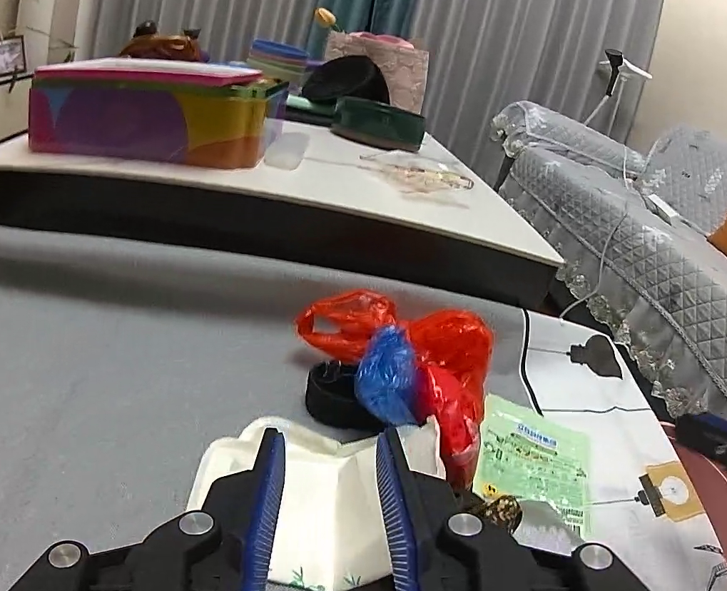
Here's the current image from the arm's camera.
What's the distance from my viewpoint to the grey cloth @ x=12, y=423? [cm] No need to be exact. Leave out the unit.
20
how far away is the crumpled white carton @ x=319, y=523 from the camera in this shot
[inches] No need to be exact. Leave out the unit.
8
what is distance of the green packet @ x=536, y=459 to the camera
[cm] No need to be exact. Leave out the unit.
29
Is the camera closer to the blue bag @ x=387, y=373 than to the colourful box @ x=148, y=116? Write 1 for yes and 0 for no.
1
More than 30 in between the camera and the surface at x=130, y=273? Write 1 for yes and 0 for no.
0
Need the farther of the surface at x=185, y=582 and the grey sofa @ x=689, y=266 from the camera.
grey sofa @ x=689, y=266
